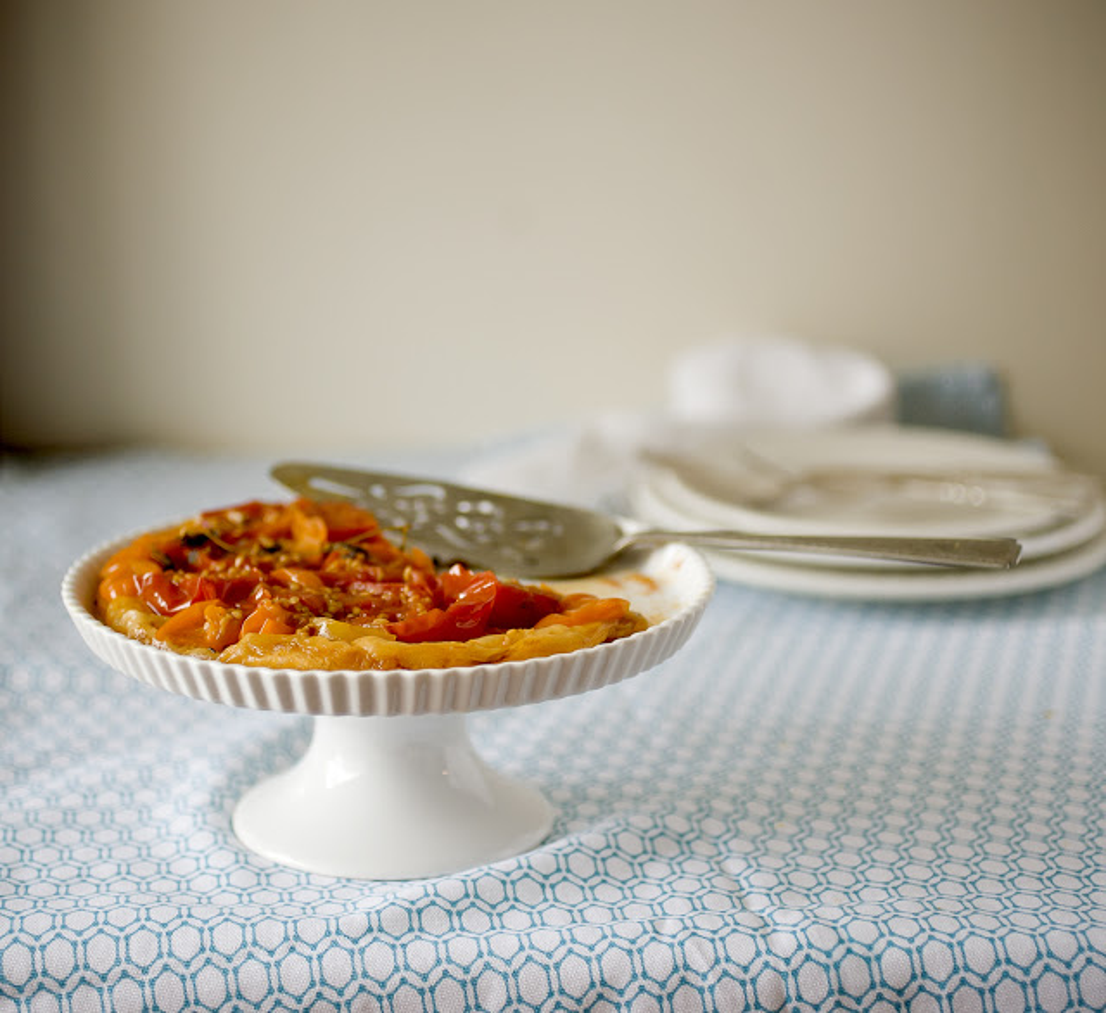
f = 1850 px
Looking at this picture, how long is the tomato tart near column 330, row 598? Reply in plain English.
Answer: It's 17.5cm long.
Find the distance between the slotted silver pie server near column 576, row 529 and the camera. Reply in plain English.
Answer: About 67.4cm.
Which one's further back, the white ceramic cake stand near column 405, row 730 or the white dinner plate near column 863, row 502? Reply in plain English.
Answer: The white dinner plate is further away.
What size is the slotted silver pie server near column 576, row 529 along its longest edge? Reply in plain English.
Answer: About 27.2cm, I think.
